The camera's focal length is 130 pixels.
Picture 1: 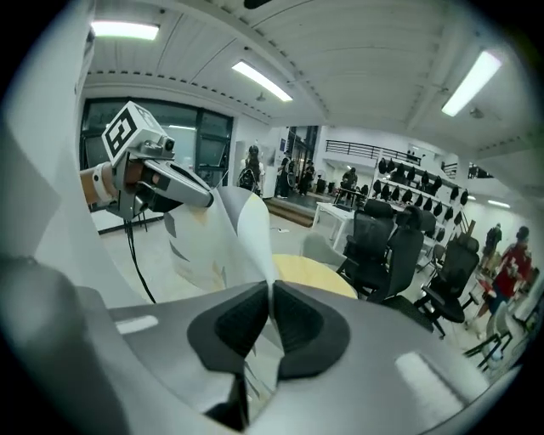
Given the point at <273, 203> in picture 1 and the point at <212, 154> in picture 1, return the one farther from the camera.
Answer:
It's the point at <273, 203> in picture 1.
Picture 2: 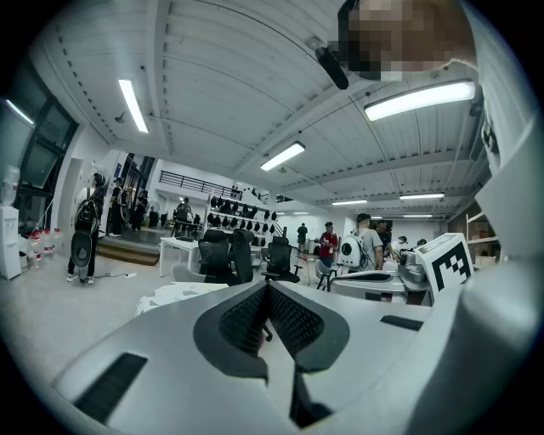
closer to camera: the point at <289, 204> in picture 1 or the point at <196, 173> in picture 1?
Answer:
The point at <196, 173> in picture 1, by the look of it.
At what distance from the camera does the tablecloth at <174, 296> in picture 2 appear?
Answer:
Looks like 62 cm.
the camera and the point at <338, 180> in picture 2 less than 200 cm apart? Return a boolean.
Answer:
false
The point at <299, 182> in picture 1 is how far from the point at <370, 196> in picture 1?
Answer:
About 389 cm.
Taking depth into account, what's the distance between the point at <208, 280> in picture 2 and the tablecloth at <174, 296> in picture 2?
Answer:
67 cm or so.
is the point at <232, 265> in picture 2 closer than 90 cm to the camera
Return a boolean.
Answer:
false
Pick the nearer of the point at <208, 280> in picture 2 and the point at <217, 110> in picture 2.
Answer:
The point at <208, 280> in picture 2 is closer.
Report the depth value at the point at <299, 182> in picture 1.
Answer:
573 cm from the camera.
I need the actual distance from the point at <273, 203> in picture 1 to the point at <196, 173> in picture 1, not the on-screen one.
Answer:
Around 233 cm, point to point.
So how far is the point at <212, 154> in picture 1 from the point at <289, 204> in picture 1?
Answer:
That's roughly 267 cm.
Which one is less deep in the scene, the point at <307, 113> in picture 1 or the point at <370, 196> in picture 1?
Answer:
Going with the point at <370, 196> in picture 1.
